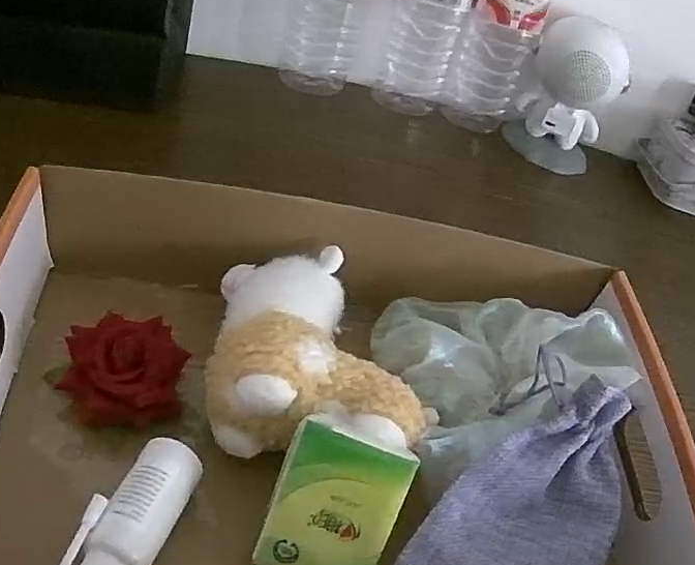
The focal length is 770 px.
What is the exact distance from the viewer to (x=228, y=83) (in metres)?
0.634

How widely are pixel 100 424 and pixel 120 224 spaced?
11.2 cm

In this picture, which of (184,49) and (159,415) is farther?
(184,49)

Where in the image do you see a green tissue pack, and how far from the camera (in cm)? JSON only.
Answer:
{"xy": [335, 524], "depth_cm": 29.6}

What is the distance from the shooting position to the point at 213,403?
1.078 feet

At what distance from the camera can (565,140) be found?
2.182ft

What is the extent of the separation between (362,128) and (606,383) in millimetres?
332

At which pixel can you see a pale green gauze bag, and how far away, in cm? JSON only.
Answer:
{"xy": [470, 348], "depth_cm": 37.8}

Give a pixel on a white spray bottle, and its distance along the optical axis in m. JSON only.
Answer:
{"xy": [139, 508], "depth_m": 0.288}

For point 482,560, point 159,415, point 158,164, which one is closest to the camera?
point 482,560

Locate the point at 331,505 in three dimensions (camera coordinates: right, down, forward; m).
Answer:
(-0.006, 0.087, 0.297)

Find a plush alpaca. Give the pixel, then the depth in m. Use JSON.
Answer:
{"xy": [294, 358], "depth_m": 0.325}

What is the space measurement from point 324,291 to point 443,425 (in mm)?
87

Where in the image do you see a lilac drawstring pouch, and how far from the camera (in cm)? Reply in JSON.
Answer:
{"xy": [521, 524], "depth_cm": 31.9}

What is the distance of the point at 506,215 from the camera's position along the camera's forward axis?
581 mm

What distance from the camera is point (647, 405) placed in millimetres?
371

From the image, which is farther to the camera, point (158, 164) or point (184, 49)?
point (184, 49)

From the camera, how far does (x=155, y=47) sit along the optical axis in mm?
530

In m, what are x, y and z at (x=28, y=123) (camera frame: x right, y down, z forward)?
(-0.228, -0.124, 0.528)

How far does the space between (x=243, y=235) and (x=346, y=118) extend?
0.256m

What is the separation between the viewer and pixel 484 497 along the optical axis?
1.047 feet

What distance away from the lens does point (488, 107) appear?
658 mm
